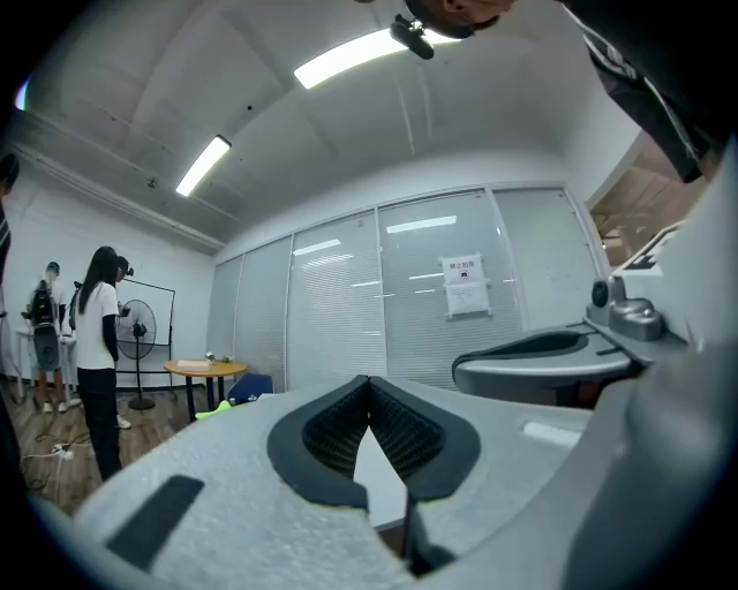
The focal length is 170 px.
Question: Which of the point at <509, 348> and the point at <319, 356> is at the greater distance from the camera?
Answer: the point at <319, 356>

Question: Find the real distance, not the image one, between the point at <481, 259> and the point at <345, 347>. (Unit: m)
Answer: 1.39 metres

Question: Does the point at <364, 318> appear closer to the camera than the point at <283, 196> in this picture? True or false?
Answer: true

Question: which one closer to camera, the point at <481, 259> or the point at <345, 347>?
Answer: the point at <481, 259>

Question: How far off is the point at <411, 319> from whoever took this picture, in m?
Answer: 1.39 metres

